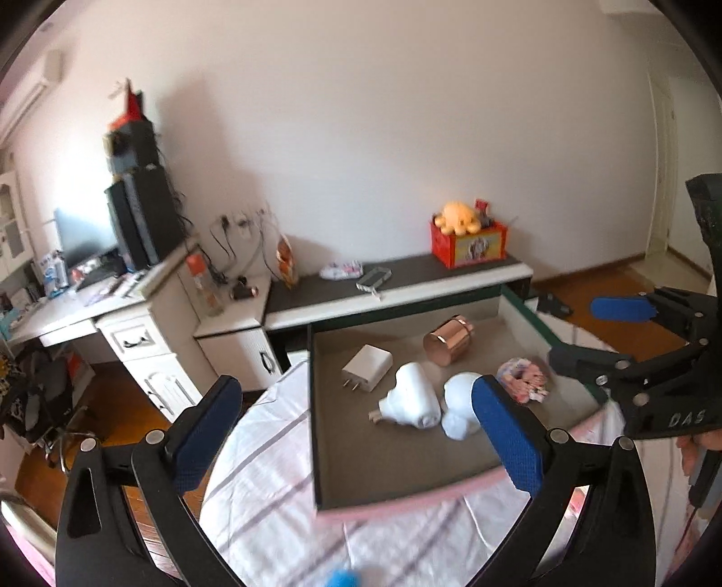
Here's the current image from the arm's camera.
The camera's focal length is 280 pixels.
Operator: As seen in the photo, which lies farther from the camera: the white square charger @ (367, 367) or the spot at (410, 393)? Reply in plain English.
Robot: The white square charger @ (367, 367) is the farther one.
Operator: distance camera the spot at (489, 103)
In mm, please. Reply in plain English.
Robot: Roughly 1009 millimetres from the viewpoint.
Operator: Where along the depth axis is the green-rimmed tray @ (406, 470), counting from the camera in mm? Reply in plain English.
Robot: Roughly 217 millimetres from the viewpoint.
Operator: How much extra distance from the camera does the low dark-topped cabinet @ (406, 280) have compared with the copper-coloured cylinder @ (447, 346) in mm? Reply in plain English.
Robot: 842 millimetres, approximately.
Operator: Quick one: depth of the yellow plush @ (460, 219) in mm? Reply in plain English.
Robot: 1084 millimetres or so.
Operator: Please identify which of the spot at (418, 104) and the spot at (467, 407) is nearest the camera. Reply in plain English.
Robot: It's the spot at (467, 407).
